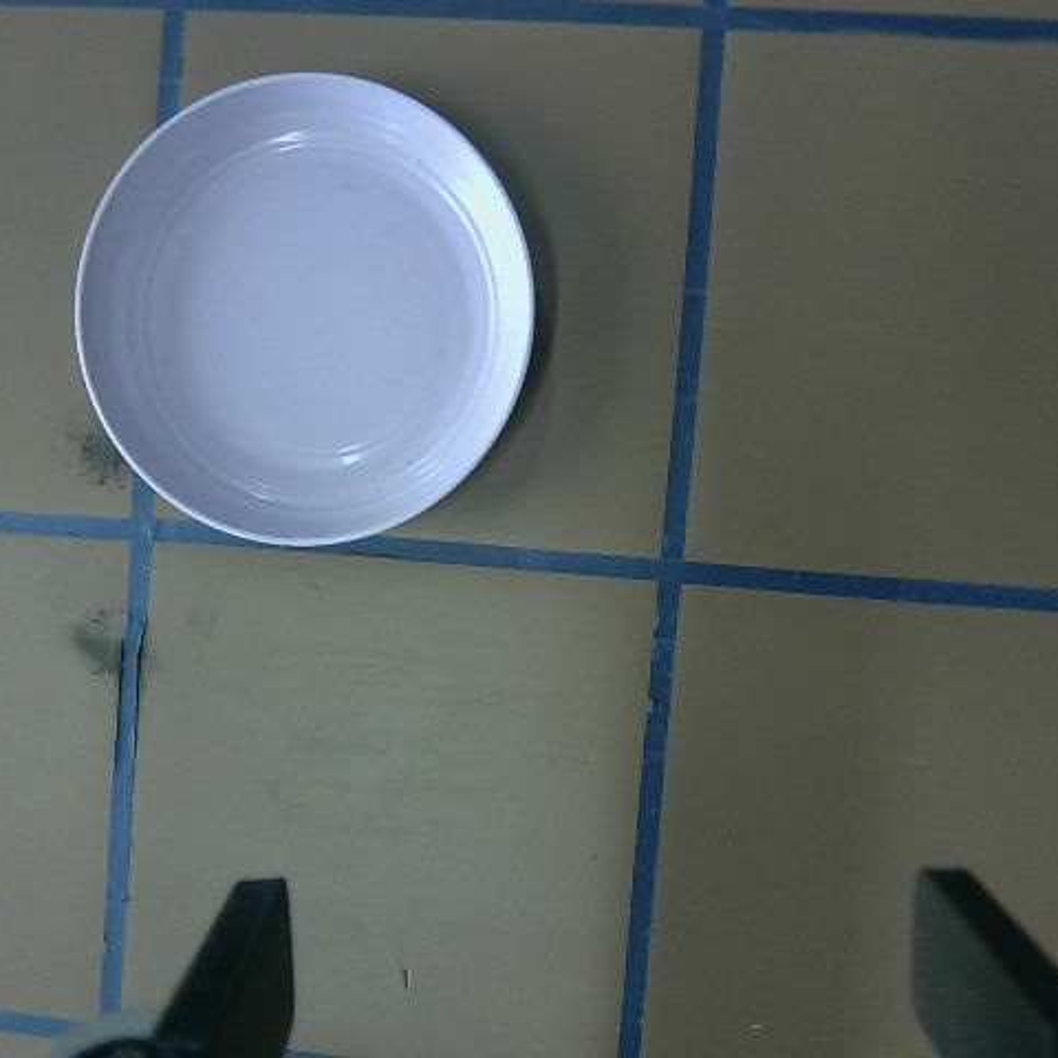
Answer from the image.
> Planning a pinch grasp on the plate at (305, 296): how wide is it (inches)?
7.8
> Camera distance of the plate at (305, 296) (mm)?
454
